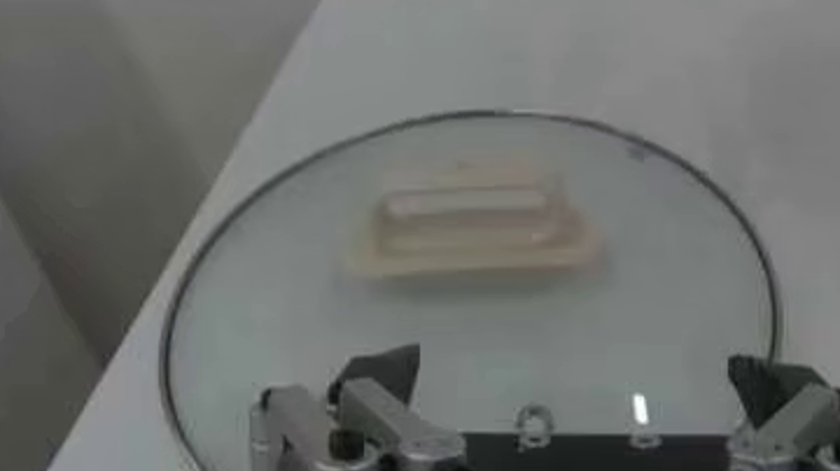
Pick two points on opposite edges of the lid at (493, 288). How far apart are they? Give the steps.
True size ≈ 28.5 cm
Edges: (163, 345), (759, 244)
Apparent size = √((759 - 163)² + (345 - 244)²) = 604 px
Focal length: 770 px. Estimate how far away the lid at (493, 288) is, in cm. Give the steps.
Distance = focal length · true size / apparent size = 770 · 28.5 / 604 = 36.3 cm
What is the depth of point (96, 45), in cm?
71.1
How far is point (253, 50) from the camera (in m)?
0.715
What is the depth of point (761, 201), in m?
0.417
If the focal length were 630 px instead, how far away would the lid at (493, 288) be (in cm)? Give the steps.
Distance = focal length · true size / apparent size = 630 · 28.5 / 604 = 29.7 cm
